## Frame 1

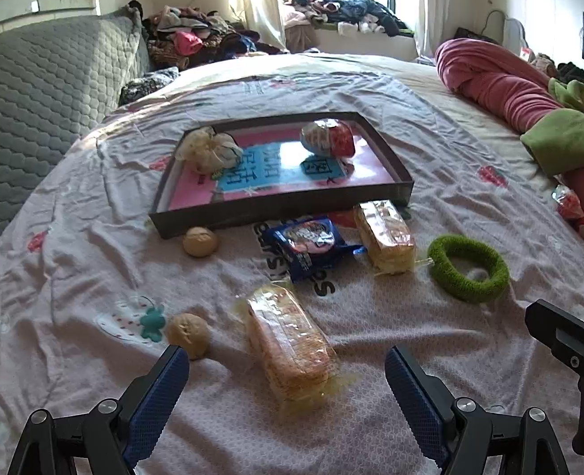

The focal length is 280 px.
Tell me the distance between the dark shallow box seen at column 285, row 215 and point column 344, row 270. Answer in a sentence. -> The segment joining the dark shallow box seen at column 285, row 215 and point column 344, row 270 has a length of 0.095 m.
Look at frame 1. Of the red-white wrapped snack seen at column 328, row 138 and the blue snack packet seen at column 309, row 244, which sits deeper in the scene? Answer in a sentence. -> Comparing the red-white wrapped snack seen at column 328, row 138 with the blue snack packet seen at column 309, row 244, the object at greater depth is the red-white wrapped snack.
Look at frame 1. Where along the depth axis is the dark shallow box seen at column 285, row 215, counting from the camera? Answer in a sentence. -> The depth at the dark shallow box seen at column 285, row 215 is 0.299 m.
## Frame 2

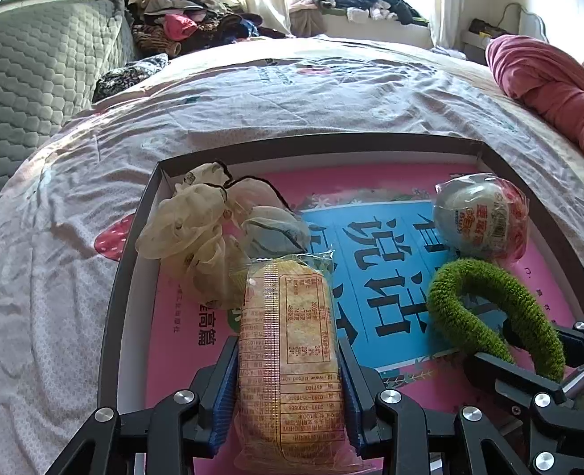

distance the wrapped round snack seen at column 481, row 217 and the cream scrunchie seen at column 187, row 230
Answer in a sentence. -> Between the wrapped round snack seen at column 481, row 217 and the cream scrunchie seen at column 187, row 230, the distance is 0.168 m.
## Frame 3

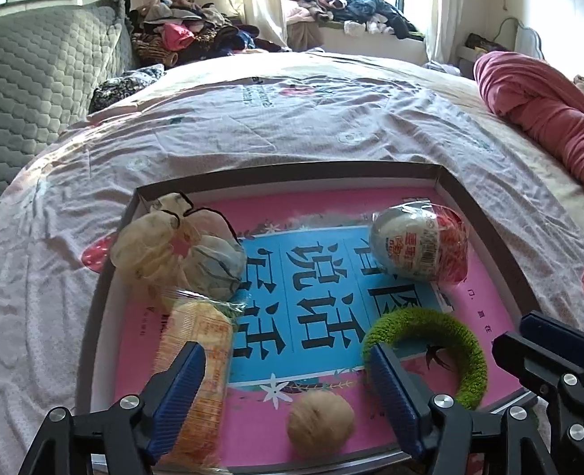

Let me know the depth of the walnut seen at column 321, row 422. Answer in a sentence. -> Seen from the camera, the walnut seen at column 321, row 422 lies at a depth of 0.108 m.
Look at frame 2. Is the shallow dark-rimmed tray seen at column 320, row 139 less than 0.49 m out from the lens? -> yes
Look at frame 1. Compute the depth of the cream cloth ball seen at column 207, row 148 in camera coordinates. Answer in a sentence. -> The cream cloth ball seen at column 207, row 148 is at a depth of 0.377 m.
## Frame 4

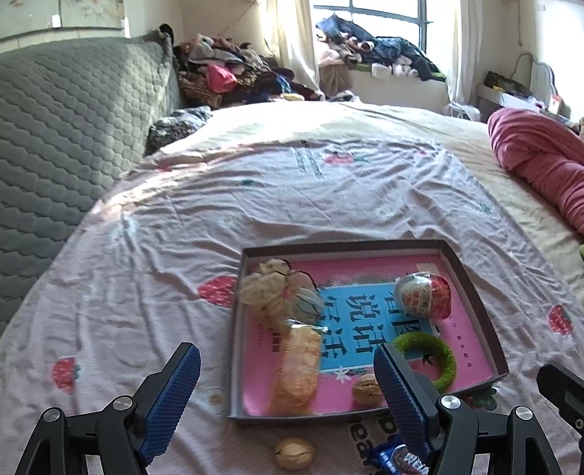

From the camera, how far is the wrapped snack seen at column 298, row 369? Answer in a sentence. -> The wrapped snack seen at column 298, row 369 lies at roughly 0.248 m from the camera.
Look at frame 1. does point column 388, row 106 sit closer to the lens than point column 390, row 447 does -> no
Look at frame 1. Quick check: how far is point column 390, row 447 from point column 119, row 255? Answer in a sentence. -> distance from point column 390, row 447 to point column 119, row 255 is roughly 0.330 m
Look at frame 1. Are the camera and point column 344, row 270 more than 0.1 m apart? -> yes
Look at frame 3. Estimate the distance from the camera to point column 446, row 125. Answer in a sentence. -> The image puts point column 446, row 125 at a depth of 0.384 m.
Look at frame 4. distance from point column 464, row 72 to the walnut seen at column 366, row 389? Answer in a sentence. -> Between point column 464, row 72 and the walnut seen at column 366, row 389, the distance is 3.118 m.
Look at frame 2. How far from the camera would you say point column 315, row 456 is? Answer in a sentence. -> The z-distance from the camera to point column 315, row 456 is 0.072 m.
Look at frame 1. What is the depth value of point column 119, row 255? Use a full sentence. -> The distance from the camera to point column 119, row 255 comes out to 0.278 m.
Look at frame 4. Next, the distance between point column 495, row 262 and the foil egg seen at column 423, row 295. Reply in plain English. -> Straight-line distance, point column 495, row 262 to the foil egg seen at column 423, row 295: 0.218 m.
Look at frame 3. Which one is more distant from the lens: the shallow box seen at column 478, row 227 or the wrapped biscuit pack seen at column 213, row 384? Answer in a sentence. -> Of the two, the shallow box seen at column 478, row 227 and the wrapped biscuit pack seen at column 213, row 384, the farther is the shallow box.
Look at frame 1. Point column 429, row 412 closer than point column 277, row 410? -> yes
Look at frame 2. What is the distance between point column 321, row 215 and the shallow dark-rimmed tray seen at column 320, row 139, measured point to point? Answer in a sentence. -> Taking depth into account, point column 321, row 215 and the shallow dark-rimmed tray seen at column 320, row 139 are 0.073 m apart.
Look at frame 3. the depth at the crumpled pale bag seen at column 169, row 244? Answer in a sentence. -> The crumpled pale bag seen at column 169, row 244 appears at a camera distance of 0.168 m.
